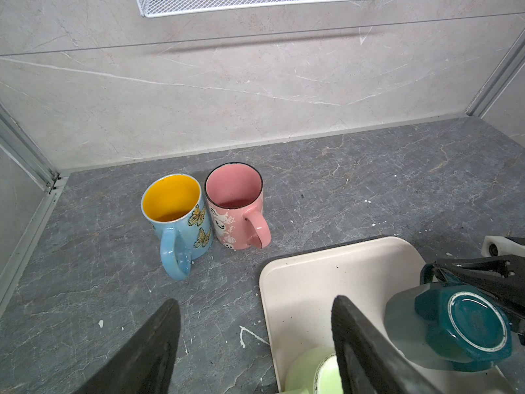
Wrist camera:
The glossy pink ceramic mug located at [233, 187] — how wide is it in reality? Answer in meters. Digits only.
0.077
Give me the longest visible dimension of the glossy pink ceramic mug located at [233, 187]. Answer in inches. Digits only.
5.3
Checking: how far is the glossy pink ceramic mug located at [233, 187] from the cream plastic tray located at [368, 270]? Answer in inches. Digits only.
10.1
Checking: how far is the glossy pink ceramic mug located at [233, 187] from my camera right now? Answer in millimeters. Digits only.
379
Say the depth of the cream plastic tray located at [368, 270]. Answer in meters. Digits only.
0.359
